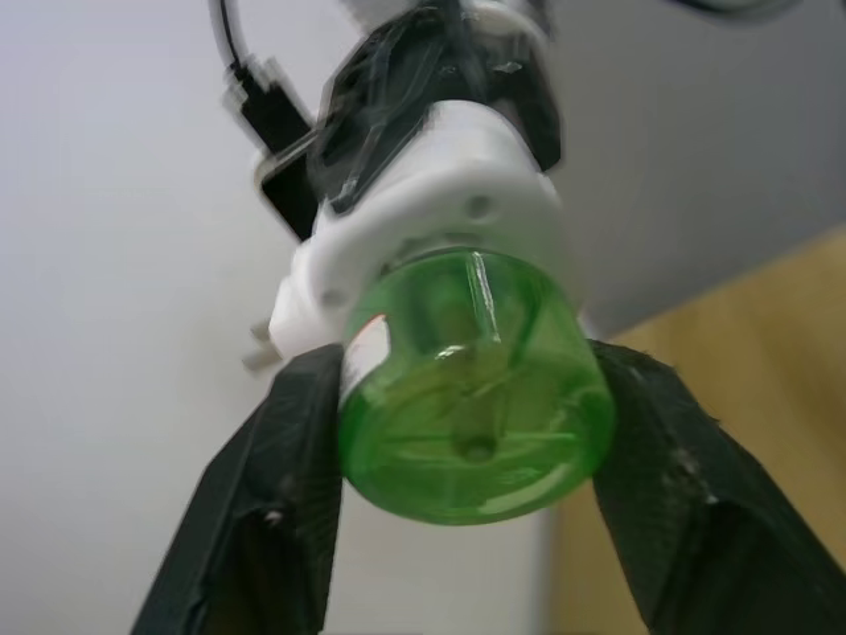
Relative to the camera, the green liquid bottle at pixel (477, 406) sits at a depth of 3 in.
